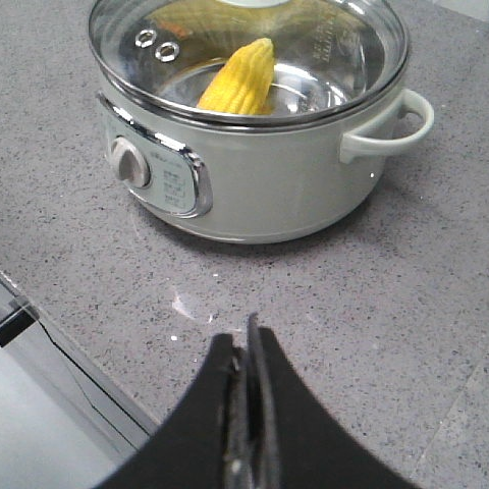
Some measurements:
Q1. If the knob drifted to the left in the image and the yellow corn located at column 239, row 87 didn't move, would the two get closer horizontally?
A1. no

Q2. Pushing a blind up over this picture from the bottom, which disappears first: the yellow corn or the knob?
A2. the knob

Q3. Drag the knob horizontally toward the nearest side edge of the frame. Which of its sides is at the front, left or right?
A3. left

